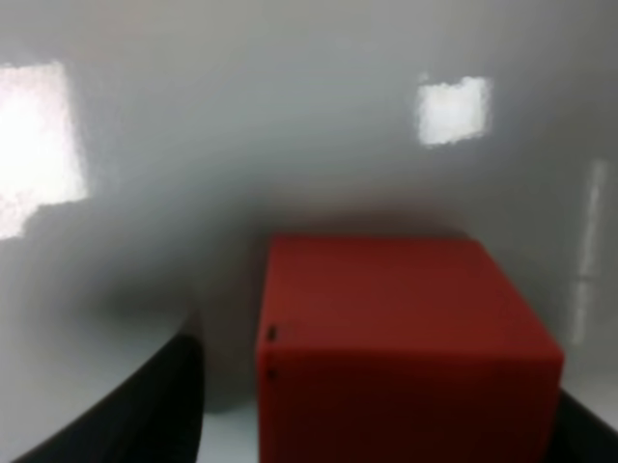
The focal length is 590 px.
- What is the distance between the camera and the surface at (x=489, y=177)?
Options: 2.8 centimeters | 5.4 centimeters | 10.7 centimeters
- 10.7 centimeters
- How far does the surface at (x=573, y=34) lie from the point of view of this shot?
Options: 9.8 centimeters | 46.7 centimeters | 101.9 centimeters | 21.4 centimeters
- 9.8 centimeters
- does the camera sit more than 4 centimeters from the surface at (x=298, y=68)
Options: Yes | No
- Yes
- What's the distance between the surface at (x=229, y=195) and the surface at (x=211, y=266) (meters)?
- 0.015 meters
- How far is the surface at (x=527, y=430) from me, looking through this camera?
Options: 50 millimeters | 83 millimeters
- 83 millimeters
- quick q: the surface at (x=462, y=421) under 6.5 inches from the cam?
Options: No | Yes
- Yes
